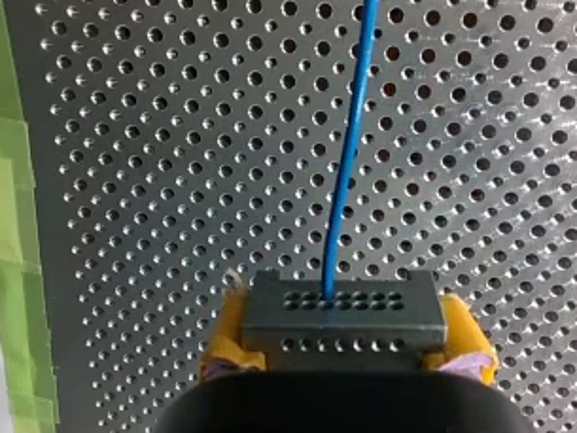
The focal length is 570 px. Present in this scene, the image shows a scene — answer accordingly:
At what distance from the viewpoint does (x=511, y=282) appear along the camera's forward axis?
1.189 ft

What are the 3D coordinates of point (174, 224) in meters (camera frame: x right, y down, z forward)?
(-0.077, 0.005, 0.397)

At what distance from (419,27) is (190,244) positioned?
20.6 cm

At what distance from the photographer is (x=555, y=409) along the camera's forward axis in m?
0.39

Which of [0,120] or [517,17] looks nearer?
[517,17]

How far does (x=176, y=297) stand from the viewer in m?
0.42

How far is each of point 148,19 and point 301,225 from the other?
155 mm

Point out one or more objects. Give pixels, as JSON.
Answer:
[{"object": "blue cable", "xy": [349, 148]}, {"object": "grey connector", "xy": [345, 314]}]

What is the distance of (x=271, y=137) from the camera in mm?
358

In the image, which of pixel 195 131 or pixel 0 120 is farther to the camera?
pixel 0 120

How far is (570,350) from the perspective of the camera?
374mm

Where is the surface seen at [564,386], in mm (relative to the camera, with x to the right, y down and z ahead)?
(194, 120, 386)

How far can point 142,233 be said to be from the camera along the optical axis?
40.4 centimetres

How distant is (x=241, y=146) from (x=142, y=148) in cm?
6.5

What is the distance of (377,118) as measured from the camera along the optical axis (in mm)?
339

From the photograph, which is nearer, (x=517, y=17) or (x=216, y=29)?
(x=517, y=17)

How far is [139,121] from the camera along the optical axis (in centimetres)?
37.2

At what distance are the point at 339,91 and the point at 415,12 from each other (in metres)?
0.06
